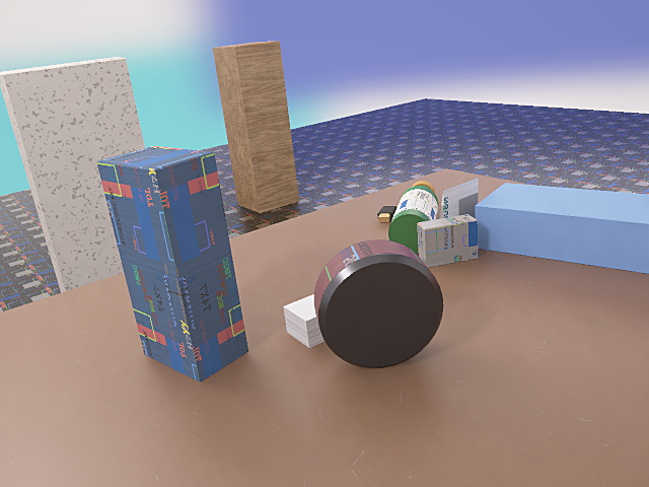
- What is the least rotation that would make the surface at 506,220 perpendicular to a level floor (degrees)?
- ~0 deg
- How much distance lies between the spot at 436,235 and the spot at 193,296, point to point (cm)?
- ~24.5 cm
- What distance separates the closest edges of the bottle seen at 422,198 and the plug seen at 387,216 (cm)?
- ~1.2 cm
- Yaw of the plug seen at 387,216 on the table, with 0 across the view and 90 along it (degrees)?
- ~71 deg
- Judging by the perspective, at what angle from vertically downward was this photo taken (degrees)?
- ~69 deg
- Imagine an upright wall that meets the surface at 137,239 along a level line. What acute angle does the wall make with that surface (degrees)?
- ~0 deg
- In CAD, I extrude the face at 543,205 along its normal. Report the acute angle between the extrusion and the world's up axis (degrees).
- ~0 deg
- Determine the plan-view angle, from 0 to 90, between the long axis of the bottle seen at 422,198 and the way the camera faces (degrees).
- ~16 deg
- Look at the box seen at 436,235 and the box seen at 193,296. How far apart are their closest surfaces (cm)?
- ~19.6 cm
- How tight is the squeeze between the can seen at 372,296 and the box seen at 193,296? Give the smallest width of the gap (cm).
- ~5.7 cm
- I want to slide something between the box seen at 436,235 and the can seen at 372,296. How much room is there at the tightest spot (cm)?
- ~12.4 cm
